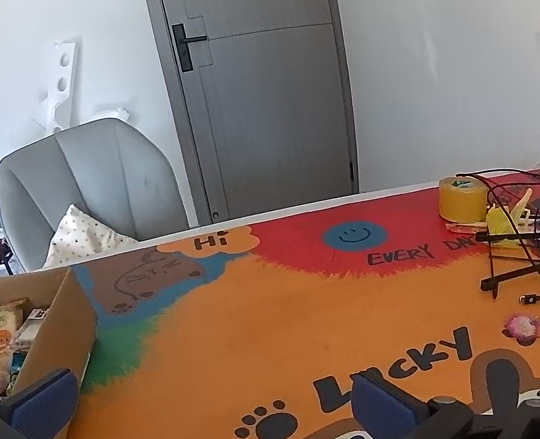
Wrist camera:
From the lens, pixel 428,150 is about 142.0 cm away.
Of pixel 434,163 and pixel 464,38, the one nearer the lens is pixel 464,38.
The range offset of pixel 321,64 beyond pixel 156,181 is 91.2 cm.
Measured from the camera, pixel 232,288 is 52.6 cm away.
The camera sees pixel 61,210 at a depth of 96.7 cm.
